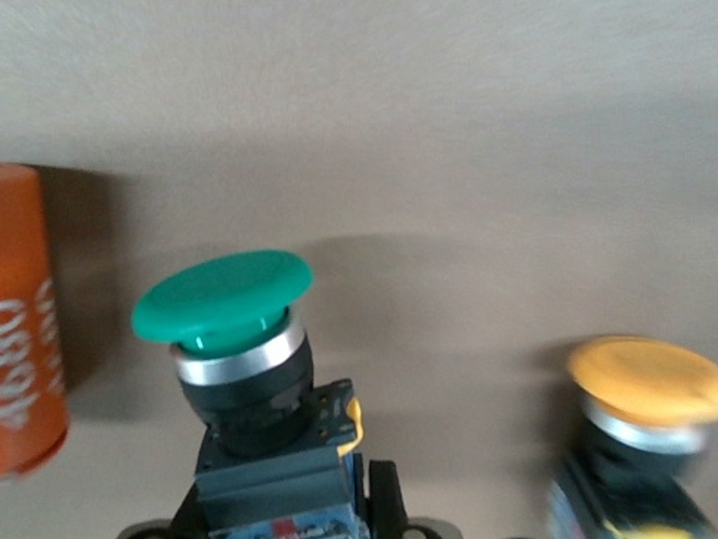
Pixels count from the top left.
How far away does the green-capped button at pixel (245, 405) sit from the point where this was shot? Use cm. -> Roughly 11.8 centimeters.
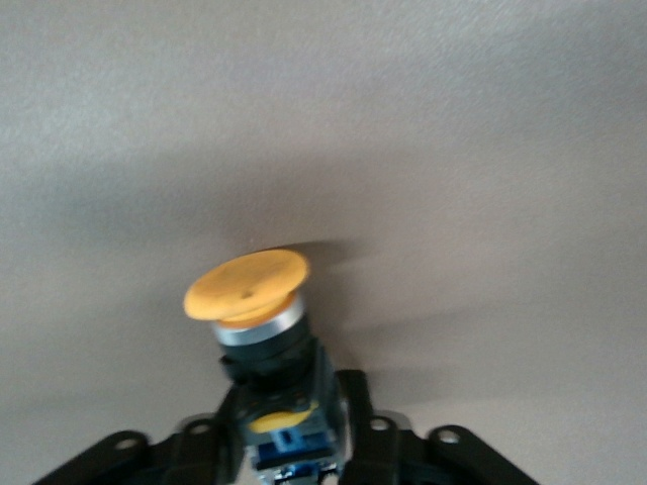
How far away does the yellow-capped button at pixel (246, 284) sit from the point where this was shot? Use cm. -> Roughly 11.4 centimeters.
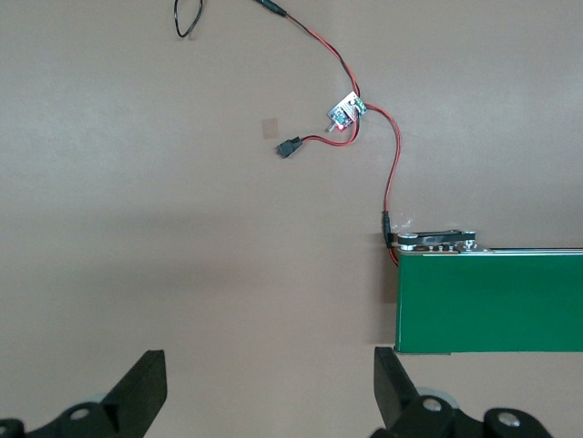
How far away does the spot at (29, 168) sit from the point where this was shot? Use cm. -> Roughly 55.0 centimeters.
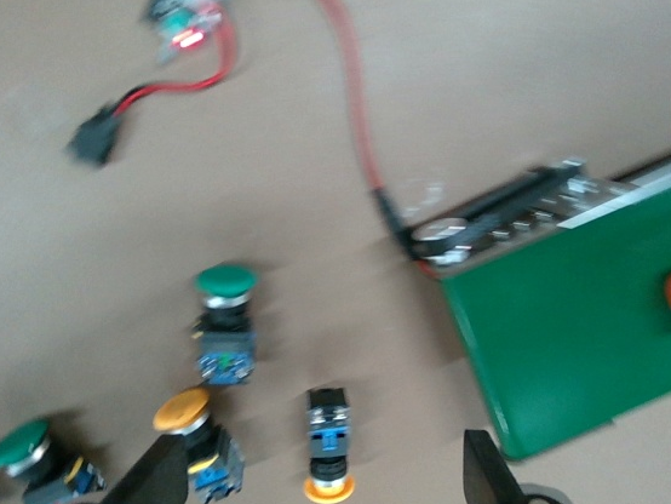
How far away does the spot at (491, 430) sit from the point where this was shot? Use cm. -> Roughly 39.0 centimeters.
